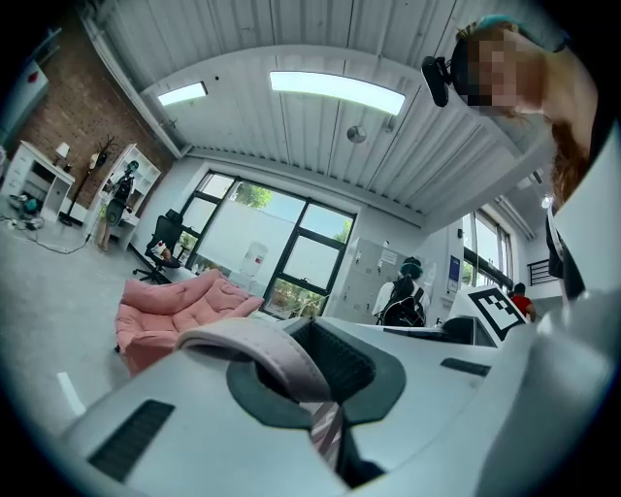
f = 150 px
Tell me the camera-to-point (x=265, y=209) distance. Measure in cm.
300 cm
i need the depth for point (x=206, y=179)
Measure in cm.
320 cm
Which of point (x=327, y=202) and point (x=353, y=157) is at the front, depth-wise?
Point (x=353, y=157)
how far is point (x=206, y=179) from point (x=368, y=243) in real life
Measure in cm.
411 cm
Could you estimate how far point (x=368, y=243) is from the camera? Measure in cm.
197 cm
